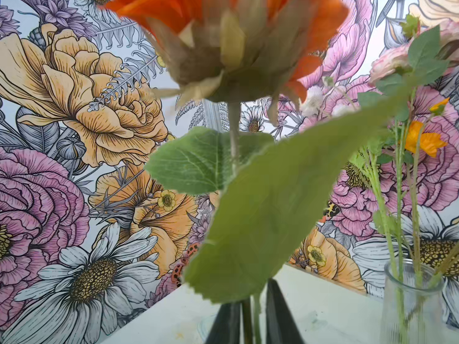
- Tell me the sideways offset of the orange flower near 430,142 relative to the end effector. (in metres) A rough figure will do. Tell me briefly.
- 0.28m right, roughly.
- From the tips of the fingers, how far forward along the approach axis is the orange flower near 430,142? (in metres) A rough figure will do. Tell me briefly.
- Still 0.25m.
